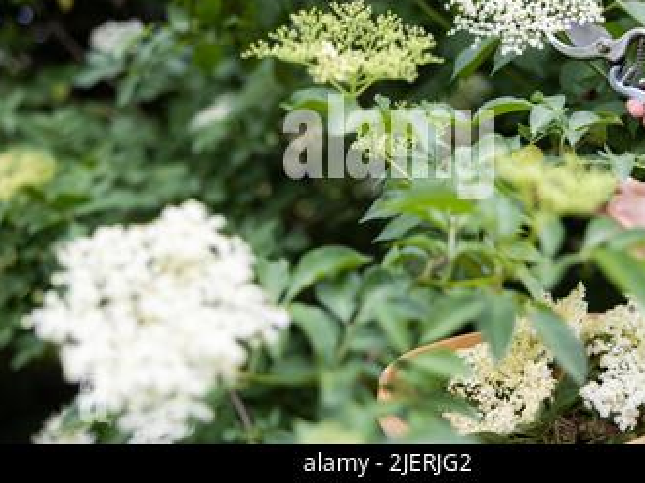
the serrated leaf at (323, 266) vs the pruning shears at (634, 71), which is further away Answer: The pruning shears.
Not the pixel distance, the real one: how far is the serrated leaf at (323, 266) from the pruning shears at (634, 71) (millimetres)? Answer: Approx. 495 millimetres.
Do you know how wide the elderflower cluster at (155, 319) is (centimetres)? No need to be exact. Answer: Approx. 16 centimetres.
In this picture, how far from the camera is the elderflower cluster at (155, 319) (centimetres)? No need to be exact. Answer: Approx. 99 centimetres.
